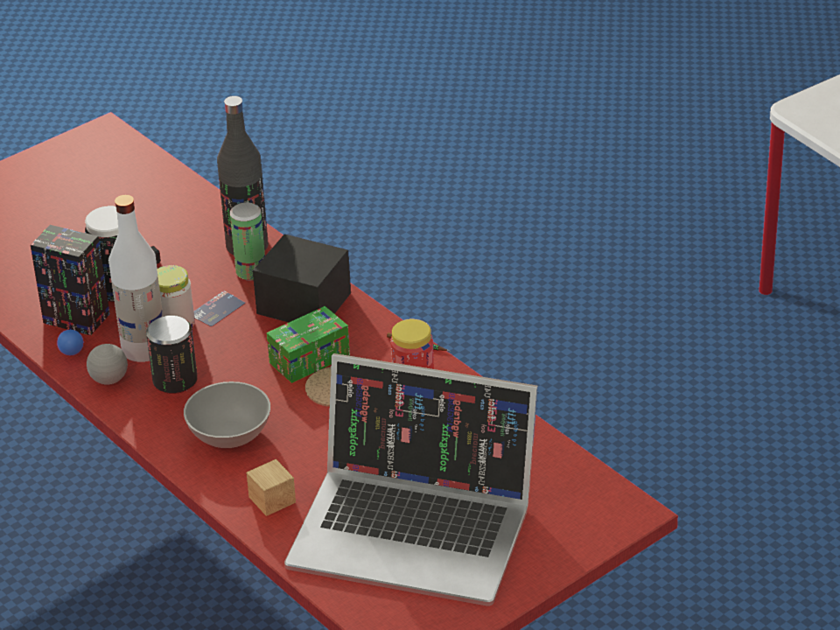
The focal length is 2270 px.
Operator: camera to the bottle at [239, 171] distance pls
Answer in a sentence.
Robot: The bottle at [239, 171] sits about 3.90 m away.
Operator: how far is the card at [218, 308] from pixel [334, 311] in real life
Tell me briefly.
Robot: approx 0.20 m
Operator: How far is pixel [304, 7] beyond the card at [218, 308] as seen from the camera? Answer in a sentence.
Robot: Depth difference is 2.00 m.
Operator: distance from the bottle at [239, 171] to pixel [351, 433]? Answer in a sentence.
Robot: They're about 0.62 m apart.
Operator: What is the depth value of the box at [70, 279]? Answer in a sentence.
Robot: I'd say 3.79 m.
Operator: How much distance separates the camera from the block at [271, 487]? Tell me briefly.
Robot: About 3.45 m.
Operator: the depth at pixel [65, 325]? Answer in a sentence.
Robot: I'd say 3.86 m.
